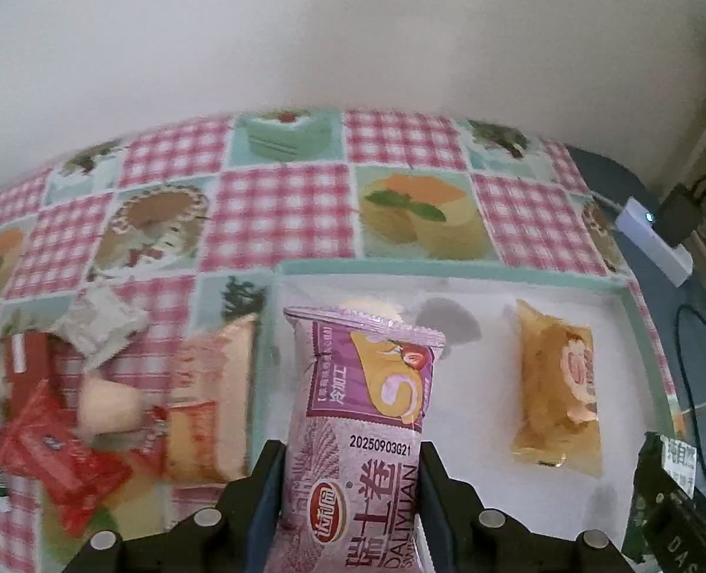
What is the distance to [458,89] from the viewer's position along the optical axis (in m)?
0.392

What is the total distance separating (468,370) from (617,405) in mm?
134

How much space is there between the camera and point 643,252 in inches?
13.09

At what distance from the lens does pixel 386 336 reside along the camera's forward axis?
0.120 m

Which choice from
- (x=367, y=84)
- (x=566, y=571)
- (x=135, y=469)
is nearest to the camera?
(x=566, y=571)

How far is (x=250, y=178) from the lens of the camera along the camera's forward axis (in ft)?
1.075

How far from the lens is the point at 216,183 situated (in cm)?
32.5

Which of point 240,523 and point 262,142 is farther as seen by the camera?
point 262,142

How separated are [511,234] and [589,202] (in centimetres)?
15.3

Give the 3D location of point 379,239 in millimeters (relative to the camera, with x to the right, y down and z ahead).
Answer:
(22, -39, 295)

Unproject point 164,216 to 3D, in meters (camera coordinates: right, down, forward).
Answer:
(-0.174, -0.072, 0.303)

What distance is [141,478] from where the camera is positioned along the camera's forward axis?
0.572 ft

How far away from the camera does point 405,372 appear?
0.115 metres

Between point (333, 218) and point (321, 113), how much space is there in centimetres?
15.5

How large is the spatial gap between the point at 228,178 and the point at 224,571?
0.334 m

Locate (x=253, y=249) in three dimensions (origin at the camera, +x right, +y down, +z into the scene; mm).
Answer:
(-79, -31, 281)

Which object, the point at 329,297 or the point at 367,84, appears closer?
the point at 329,297

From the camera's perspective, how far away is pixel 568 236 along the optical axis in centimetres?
32.2

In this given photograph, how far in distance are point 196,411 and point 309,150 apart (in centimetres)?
27.5

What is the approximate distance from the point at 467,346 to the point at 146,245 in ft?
0.906

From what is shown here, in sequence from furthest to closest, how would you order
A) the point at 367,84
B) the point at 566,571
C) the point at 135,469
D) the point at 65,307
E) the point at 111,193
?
the point at 367,84 → the point at 111,193 → the point at 65,307 → the point at 135,469 → the point at 566,571

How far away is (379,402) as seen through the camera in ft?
0.352
